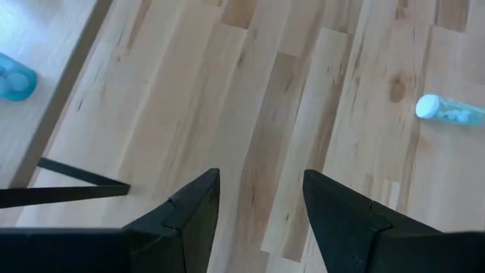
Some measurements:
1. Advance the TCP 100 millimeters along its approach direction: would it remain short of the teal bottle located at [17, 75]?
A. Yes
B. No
B
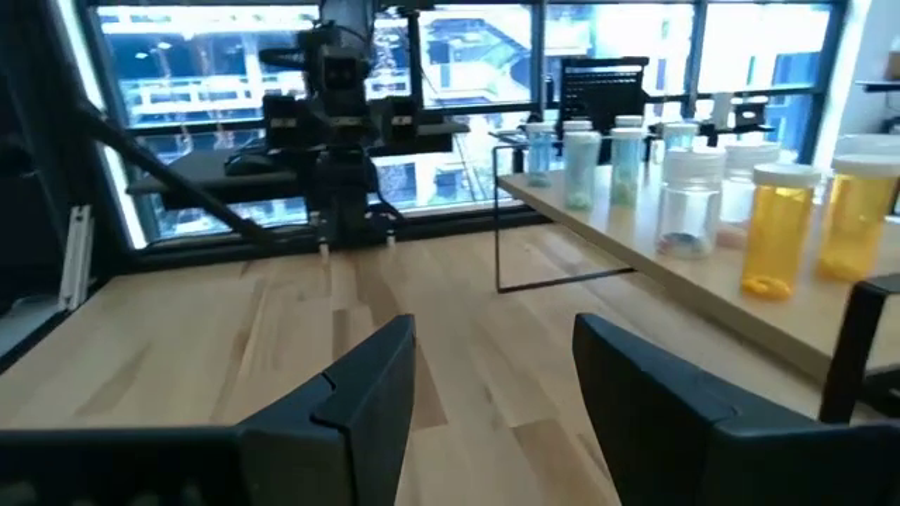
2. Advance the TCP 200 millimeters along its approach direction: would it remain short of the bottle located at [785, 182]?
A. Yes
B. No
B
